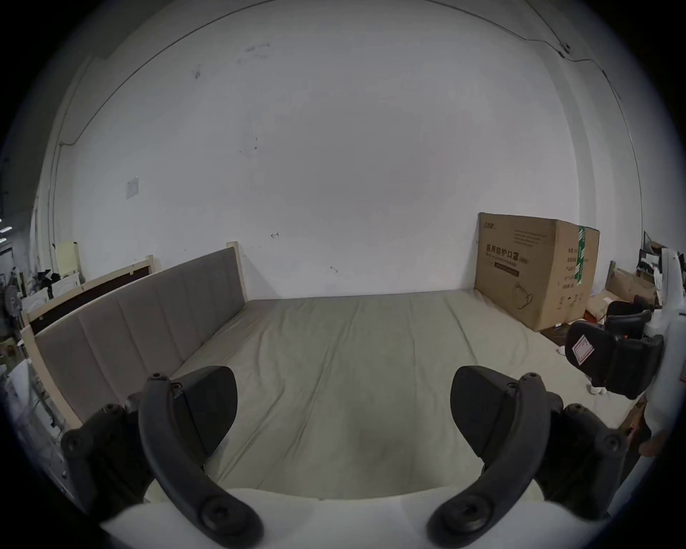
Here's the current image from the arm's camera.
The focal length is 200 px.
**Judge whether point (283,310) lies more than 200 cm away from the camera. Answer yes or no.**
no

